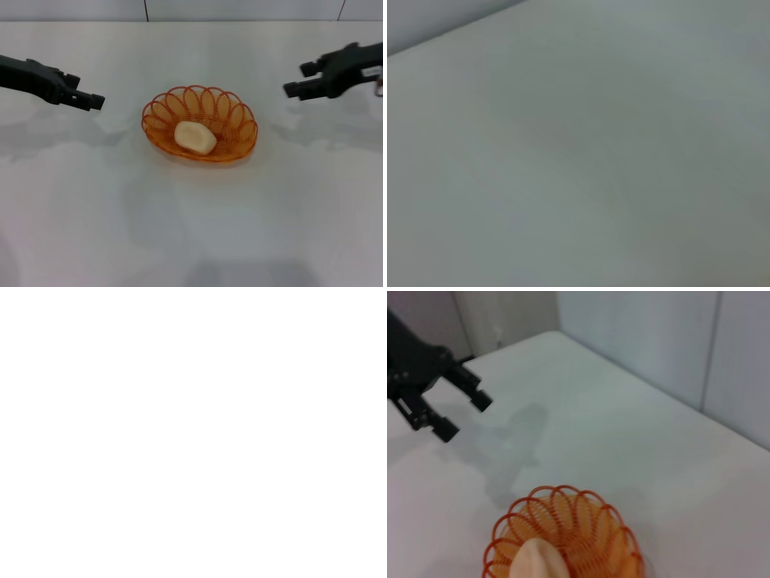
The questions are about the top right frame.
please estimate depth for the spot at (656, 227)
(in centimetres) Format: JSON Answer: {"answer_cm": 41.7}
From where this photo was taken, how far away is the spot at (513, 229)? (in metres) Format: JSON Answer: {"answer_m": 0.396}
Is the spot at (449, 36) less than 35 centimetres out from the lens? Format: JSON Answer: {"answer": false}
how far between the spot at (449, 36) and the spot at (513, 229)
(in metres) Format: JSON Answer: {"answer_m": 0.135}
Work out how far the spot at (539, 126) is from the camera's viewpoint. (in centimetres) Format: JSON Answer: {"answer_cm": 44.8}
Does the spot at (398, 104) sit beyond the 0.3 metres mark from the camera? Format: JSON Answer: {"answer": true}
